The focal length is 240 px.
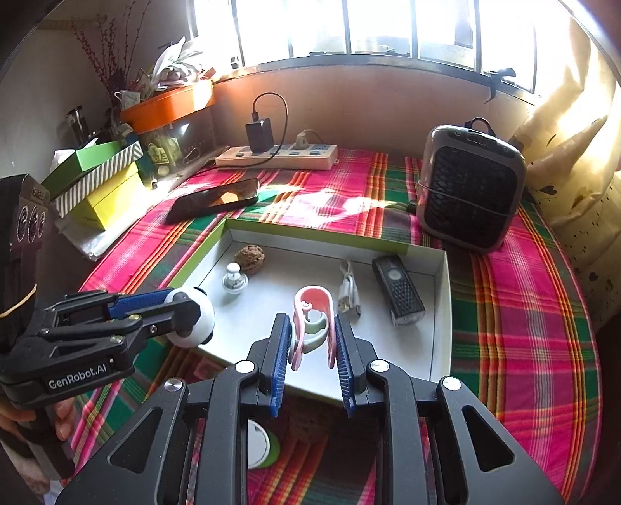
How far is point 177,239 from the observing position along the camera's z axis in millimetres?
305

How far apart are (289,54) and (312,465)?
2.220 feet

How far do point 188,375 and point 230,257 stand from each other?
0.140 metres

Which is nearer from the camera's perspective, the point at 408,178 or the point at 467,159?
the point at 467,159

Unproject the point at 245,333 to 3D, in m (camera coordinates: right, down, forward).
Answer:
(-0.055, 0.063, 0.197)

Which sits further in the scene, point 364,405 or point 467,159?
point 467,159

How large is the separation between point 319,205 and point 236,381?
0.908 feet

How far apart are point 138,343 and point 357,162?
439 millimetres

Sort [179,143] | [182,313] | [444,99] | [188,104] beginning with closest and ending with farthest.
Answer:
[182,313], [444,99], [188,104], [179,143]

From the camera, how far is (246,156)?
440mm

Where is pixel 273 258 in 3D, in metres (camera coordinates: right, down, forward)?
(-0.038, -0.002, 0.256)

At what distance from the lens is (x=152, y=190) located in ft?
1.505

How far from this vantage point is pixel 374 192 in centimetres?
34.0

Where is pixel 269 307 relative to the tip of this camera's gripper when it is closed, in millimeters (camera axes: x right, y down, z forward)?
(-37, 6, 85)

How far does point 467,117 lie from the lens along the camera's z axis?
1.115ft

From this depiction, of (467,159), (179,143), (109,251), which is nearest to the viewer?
(467,159)

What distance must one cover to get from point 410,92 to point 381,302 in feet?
1.421

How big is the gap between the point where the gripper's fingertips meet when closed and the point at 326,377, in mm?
63

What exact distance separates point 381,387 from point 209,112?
70.1cm

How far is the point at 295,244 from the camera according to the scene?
0.831ft

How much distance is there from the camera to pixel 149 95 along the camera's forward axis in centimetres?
35.8

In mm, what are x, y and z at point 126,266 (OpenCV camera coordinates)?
(-272, 8, 281)

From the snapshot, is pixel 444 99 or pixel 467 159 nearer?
pixel 467 159

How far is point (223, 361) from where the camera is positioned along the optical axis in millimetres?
147

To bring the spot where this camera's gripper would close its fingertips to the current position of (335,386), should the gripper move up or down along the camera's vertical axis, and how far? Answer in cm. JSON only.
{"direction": "down", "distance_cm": 5.6}

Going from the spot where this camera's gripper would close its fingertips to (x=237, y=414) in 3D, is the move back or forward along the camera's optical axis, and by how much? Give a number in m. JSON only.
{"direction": "back", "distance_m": 0.072}

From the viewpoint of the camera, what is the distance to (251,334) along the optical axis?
0.641ft
